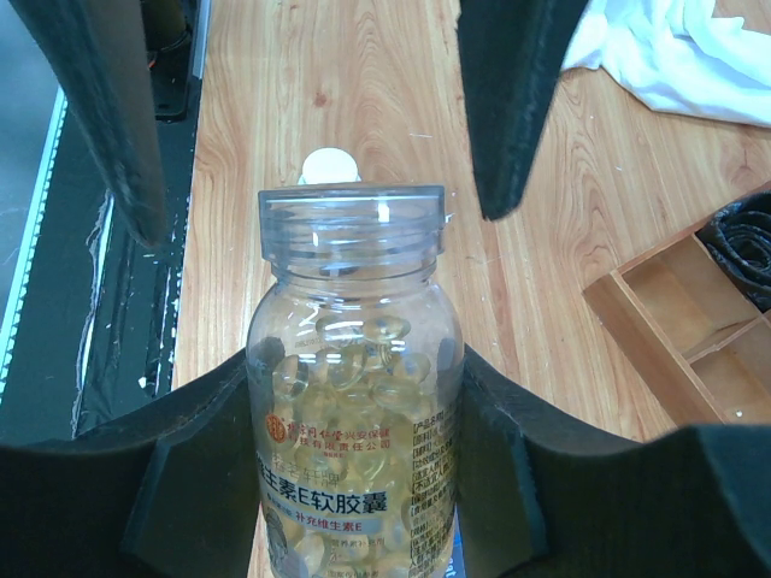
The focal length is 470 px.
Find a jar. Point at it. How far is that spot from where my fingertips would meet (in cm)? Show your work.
Where the fingertips would meet: pixel (361, 347), depth ~ 14.9 cm
Jar: pixel (354, 349), depth ~ 9.0 cm
Ahead = object depth - fingertip depth = 9.0 - 14.9 = -5.9 cm
Right of the fingertips ~ 0.1 cm
Down from the fingertips ~ -0.7 cm
Distance = sqrt(ahead**2 + right**2 + down**2) = sqrt((-5.9)**2 + 0.1**2 + (-0.7)**2) = 5.9 cm
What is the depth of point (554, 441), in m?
0.069
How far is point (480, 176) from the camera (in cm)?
12.9
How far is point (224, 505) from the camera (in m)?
0.095
